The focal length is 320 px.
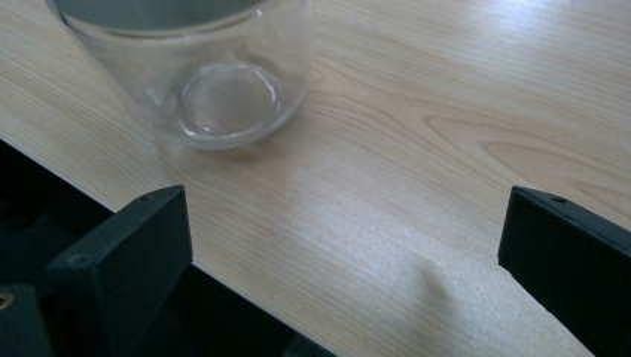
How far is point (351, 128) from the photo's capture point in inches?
5.89

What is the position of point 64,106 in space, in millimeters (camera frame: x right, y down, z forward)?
(-121, -35, 156)

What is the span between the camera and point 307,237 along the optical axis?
0.125m

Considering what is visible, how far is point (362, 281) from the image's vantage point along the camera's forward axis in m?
0.117

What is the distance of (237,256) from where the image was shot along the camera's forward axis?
12.2 cm

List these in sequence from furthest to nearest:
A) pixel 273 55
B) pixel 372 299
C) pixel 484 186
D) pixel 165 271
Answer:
1. pixel 273 55
2. pixel 484 186
3. pixel 372 299
4. pixel 165 271

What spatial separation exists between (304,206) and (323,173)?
1.7cm

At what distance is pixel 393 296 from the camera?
115 mm

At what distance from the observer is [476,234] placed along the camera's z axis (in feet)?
0.414

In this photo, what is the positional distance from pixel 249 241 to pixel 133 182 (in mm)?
58

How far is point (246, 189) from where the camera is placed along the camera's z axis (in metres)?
0.135

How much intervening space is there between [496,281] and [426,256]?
0.026 meters

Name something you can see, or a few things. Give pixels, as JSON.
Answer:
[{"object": "glass jar", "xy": [215, 82]}]

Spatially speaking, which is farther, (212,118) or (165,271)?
(212,118)

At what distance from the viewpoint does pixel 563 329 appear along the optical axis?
0.361ft

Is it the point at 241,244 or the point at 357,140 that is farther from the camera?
the point at 357,140

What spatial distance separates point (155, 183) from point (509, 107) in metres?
0.167

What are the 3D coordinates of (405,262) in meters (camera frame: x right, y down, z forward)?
(0.034, 0.032, 0.121)
